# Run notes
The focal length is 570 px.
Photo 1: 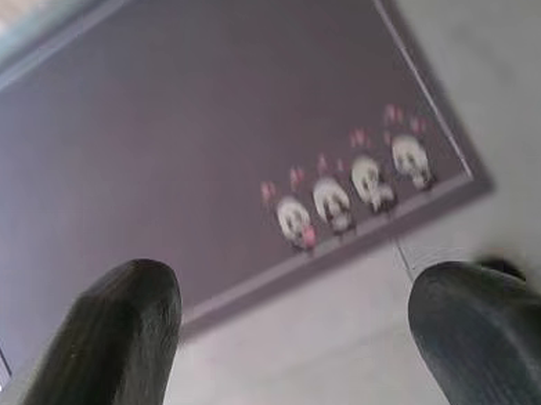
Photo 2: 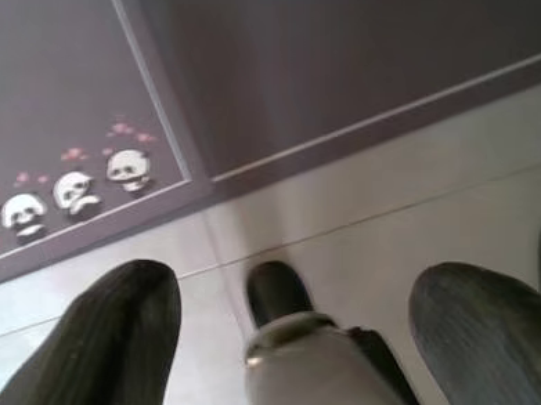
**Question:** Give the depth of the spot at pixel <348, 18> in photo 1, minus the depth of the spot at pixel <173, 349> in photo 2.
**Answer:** 563 mm

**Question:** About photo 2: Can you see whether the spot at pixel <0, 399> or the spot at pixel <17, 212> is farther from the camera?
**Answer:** the spot at pixel <17, 212>

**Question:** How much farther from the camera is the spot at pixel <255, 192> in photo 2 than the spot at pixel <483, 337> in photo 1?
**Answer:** 558 mm

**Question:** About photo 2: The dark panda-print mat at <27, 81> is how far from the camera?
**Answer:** 625 mm

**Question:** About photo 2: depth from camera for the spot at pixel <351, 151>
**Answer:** 630 mm

